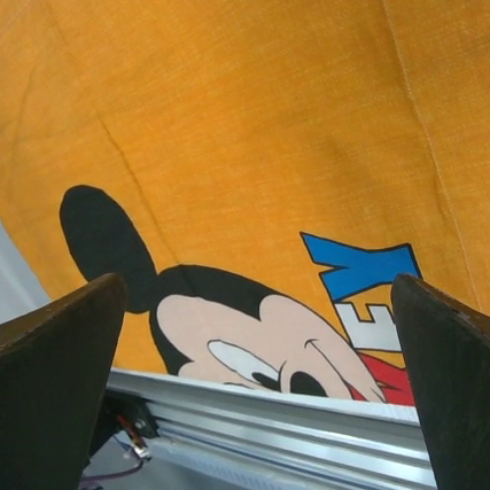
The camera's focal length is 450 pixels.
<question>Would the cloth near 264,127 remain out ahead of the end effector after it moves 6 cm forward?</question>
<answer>Yes.</answer>
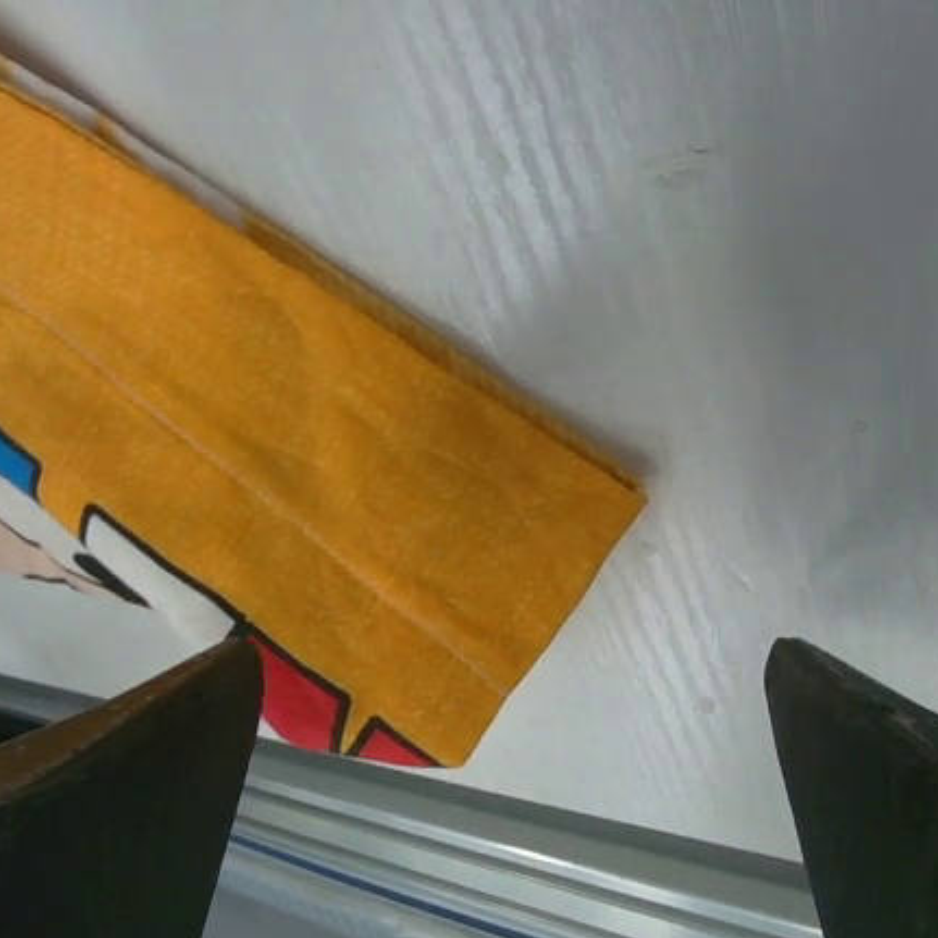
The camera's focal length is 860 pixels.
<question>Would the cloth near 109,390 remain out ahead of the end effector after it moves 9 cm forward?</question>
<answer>No.</answer>
